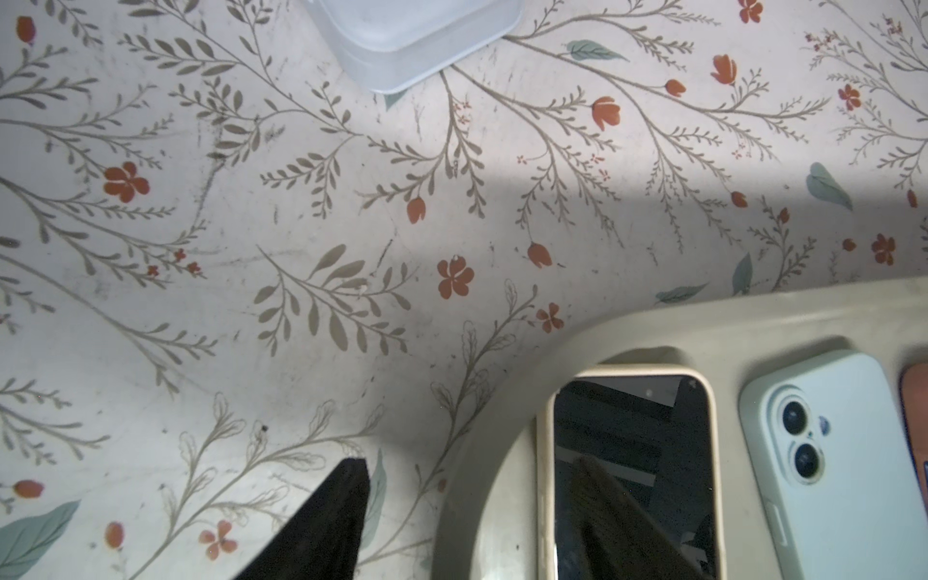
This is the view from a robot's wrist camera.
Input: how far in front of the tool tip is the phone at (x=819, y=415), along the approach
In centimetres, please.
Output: Approximately 4.5cm
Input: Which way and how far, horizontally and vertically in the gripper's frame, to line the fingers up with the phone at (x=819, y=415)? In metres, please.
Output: 0.162m to the right, then 0.026m down
